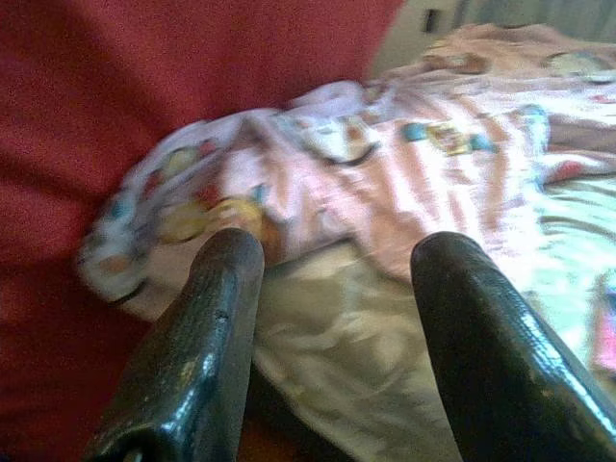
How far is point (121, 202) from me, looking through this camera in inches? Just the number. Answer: 18.9
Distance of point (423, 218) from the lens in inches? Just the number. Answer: 18.3
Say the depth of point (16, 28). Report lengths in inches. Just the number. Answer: 12.2
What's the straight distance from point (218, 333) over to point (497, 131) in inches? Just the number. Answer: 25.5
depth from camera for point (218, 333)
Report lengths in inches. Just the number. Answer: 2.4
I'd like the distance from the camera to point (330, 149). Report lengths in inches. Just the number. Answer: 20.3
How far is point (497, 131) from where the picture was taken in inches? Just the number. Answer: 23.7
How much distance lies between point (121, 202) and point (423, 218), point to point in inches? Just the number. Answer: 14.5
